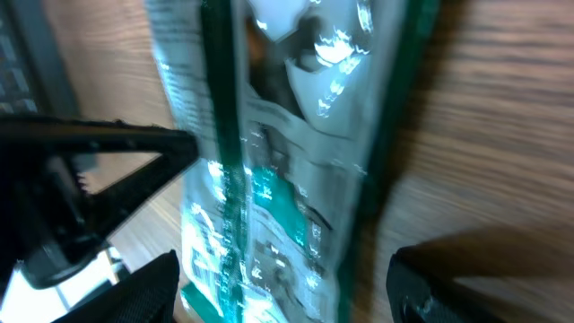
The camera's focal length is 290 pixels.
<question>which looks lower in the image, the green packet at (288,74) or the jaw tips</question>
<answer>the jaw tips</answer>
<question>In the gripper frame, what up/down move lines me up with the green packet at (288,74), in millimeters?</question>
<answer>up: 57</answer>
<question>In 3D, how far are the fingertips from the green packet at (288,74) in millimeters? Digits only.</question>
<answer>63</answer>
